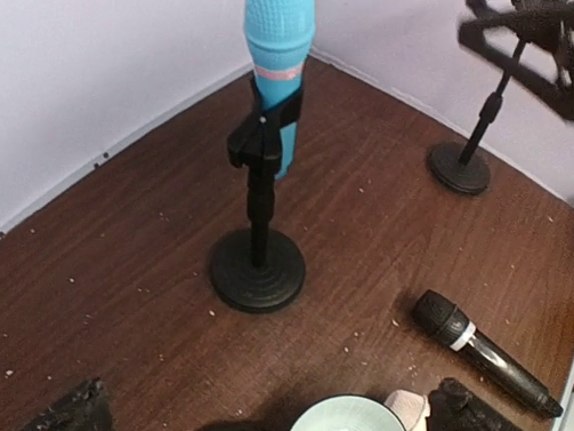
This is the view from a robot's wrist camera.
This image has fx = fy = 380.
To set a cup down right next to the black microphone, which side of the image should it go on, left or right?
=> right
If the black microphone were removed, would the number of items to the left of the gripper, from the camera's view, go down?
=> no
